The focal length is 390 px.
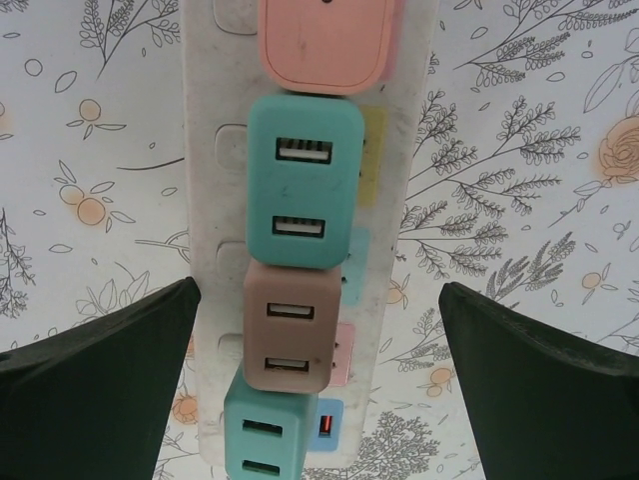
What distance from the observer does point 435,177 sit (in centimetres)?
16.9

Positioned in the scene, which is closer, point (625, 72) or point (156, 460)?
point (156, 460)

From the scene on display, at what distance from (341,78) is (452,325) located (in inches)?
3.54

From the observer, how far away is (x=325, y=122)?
0.087m

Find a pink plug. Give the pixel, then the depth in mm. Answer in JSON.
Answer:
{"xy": [324, 41], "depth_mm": 89}

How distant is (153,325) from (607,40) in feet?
0.631

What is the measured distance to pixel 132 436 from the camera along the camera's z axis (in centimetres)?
10.1

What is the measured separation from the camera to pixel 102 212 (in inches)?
6.63

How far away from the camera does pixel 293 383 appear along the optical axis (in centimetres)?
11.3

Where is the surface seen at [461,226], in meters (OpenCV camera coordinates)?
(0.064, -0.005, 0.179)

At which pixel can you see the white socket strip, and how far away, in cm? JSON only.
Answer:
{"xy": [399, 150], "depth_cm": 13.3}

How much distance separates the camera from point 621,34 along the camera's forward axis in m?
0.150

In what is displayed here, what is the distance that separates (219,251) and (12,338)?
133 mm

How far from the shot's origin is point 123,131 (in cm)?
15.6

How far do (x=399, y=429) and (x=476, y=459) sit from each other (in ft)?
0.192

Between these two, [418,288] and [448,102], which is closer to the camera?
[448,102]

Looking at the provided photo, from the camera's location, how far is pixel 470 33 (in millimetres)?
147

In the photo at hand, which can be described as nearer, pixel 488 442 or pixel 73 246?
pixel 488 442

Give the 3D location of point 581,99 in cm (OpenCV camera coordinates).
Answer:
(10.6, -5.7, 15.9)
